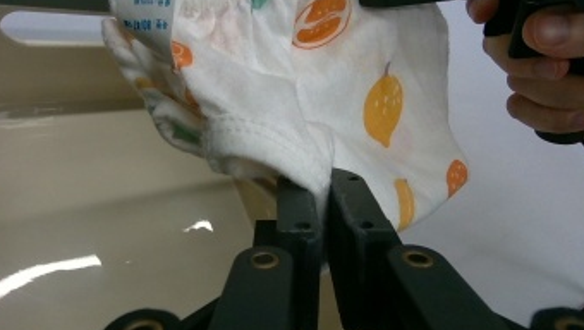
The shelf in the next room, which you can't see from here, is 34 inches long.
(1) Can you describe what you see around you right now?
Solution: Black gripper jaws are pinching a piece of white fabric printed with colourful fruit. A glossy beige surface that looks like part of a container is on the left, and a plain pale bluish-grey area is on the right. Some fingers are wrapped around a black object in the upper right corner.
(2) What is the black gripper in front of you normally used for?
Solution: It is normally used for grasping and holding objects so they can be moved.
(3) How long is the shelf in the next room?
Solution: The shelf in the next room is 34 inches long.
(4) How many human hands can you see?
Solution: I can see one human hand.
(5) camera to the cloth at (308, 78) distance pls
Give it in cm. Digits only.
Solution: 14.6
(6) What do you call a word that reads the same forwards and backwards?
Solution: A palindrome
